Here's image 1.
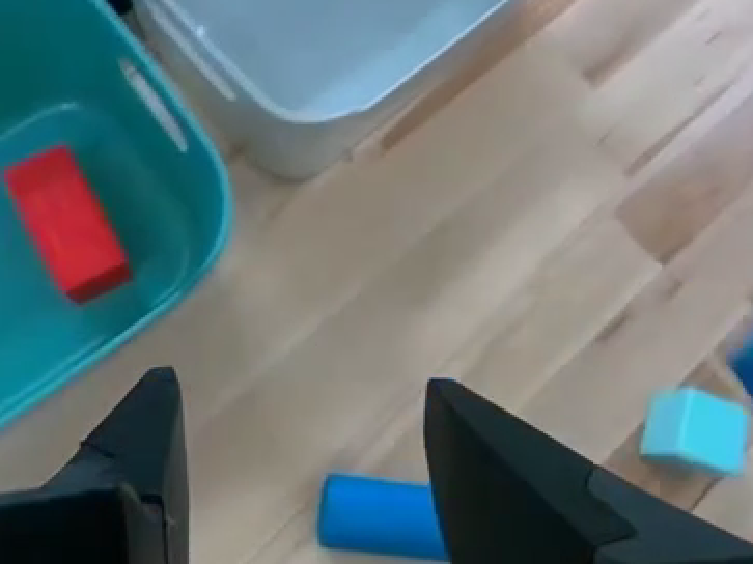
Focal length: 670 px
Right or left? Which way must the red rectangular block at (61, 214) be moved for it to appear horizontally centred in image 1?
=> right
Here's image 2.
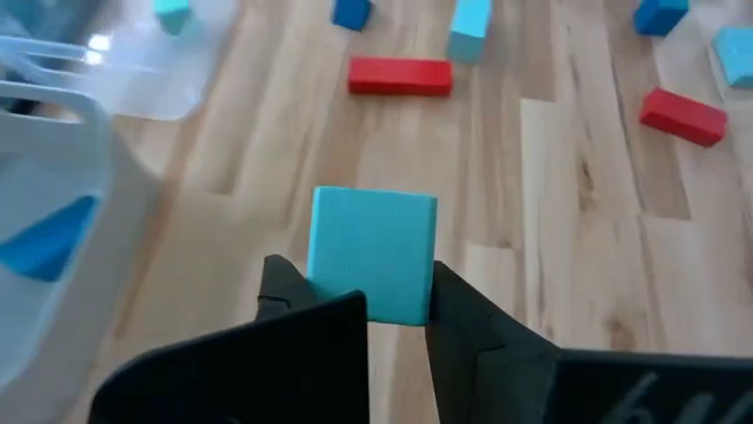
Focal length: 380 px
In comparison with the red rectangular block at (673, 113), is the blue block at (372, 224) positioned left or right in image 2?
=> left
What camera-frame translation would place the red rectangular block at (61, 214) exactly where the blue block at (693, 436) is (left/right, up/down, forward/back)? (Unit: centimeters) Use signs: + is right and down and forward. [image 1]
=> 26.9, 9.4, 0.4
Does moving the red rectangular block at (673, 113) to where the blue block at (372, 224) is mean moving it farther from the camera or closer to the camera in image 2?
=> closer
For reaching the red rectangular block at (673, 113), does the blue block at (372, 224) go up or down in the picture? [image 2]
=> up
